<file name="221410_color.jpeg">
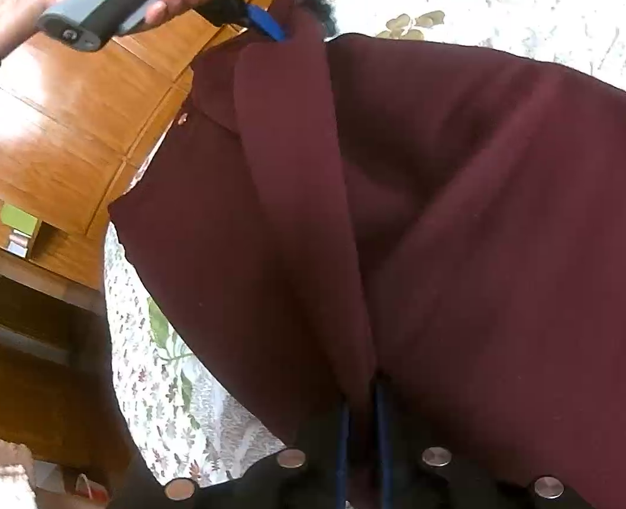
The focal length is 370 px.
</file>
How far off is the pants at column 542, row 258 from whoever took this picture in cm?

9.4 centimetres

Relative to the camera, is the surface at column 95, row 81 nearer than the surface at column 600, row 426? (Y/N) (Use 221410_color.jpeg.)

N

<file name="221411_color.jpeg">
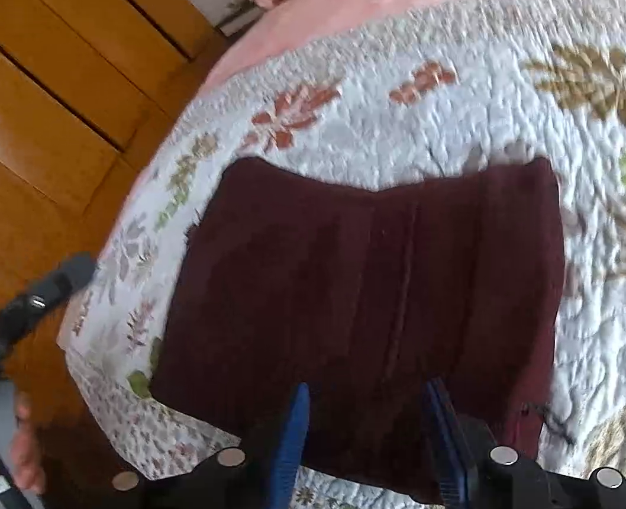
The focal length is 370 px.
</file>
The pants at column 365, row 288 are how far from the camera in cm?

20.4 centimetres

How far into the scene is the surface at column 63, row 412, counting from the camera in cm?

128.9 centimetres

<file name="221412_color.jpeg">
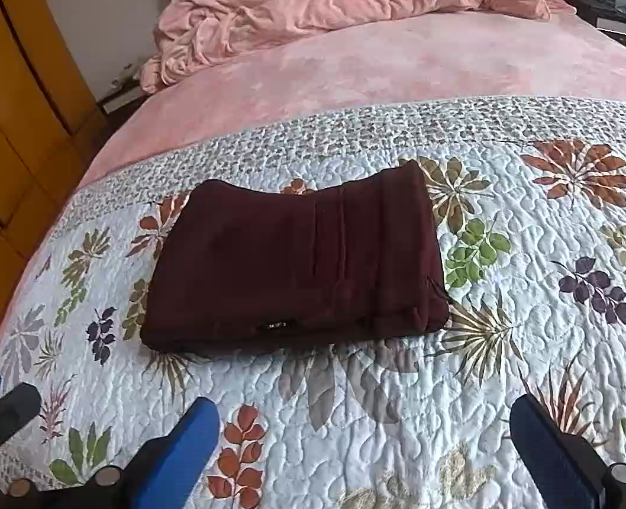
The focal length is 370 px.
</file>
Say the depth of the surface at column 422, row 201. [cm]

32.7 centimetres

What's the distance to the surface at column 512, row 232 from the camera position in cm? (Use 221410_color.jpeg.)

10.3 centimetres

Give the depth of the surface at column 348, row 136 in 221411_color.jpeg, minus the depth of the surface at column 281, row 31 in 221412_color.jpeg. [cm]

-66.9 centimetres

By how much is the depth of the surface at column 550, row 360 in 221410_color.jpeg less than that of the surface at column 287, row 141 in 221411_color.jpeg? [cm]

35.3 centimetres

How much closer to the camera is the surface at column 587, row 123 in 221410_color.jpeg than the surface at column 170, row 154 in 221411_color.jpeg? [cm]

61.4 centimetres

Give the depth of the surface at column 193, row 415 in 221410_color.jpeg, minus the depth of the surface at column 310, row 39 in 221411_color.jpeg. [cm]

-45.5 centimetres

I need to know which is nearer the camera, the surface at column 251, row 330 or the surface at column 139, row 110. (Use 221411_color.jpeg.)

the surface at column 251, row 330

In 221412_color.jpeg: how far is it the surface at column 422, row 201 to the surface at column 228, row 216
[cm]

21.5 centimetres

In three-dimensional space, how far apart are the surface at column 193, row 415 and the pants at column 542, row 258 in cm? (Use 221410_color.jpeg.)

18.2 centimetres

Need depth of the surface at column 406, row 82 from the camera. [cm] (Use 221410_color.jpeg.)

15.5 centimetres

